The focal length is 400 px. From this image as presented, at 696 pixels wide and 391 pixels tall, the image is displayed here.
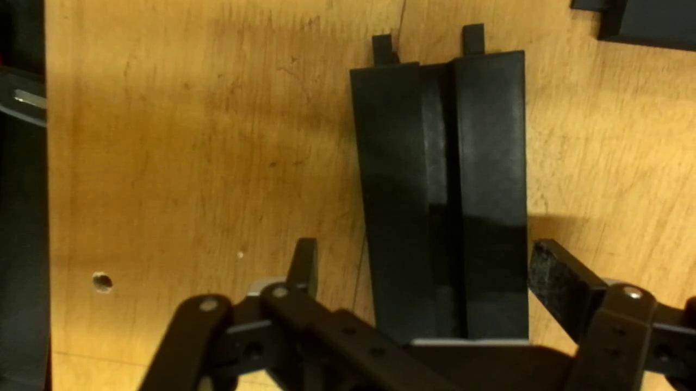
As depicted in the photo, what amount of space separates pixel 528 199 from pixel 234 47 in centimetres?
13.8

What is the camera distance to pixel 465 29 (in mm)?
155

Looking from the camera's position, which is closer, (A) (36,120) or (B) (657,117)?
(B) (657,117)

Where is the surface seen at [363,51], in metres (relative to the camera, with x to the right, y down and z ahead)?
(0.006, -0.059, 0.160)

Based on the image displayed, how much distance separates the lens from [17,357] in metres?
0.29

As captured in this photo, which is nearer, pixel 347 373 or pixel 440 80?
pixel 347 373

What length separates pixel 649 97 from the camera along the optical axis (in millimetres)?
159

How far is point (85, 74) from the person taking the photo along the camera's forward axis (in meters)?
0.17

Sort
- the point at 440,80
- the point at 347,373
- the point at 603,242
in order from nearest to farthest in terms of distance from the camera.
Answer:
the point at 347,373, the point at 440,80, the point at 603,242

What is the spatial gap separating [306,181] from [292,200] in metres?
0.01

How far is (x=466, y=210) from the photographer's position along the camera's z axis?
0.501 feet

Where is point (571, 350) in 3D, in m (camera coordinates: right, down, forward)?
(0.102, 0.071, 0.184)

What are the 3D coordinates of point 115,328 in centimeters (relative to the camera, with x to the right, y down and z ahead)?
(-11.3, 6.3, 19.3)

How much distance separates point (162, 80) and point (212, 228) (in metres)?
0.07

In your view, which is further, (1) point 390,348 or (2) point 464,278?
(2) point 464,278

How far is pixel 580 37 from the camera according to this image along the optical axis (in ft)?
0.51

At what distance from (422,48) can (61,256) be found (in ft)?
0.61

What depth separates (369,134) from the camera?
0.15 m

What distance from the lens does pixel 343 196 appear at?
0.568 ft

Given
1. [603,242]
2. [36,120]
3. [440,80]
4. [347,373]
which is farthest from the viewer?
[36,120]

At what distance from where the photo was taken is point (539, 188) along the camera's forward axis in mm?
169

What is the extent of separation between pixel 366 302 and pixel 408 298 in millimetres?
29

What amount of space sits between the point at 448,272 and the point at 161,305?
13.4cm
